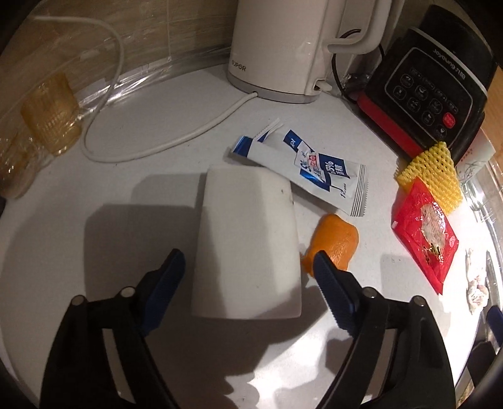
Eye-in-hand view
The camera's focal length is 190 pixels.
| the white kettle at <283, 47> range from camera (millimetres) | 161 |
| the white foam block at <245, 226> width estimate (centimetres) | 6.1 |
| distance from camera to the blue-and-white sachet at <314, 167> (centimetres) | 15.0 |
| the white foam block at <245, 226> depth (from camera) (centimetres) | 11.4 |
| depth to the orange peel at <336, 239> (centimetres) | 12.8 |
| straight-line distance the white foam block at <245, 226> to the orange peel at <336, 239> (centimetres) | 6.8 |
